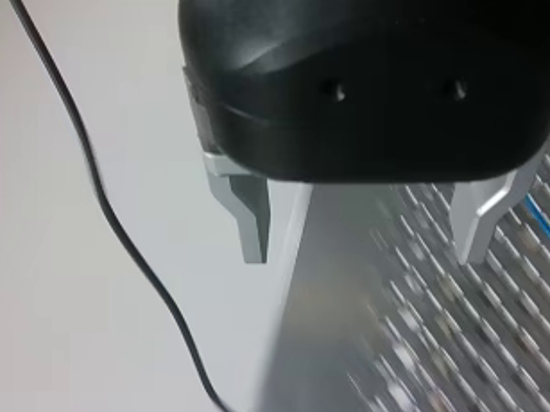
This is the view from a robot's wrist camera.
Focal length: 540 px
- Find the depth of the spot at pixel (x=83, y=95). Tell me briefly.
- 38.8 cm, roughly.
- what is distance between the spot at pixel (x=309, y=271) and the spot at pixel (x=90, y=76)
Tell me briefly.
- About 21.2 cm apart.
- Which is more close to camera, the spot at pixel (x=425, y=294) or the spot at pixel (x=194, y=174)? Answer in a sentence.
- The closer one is the spot at pixel (x=425, y=294).
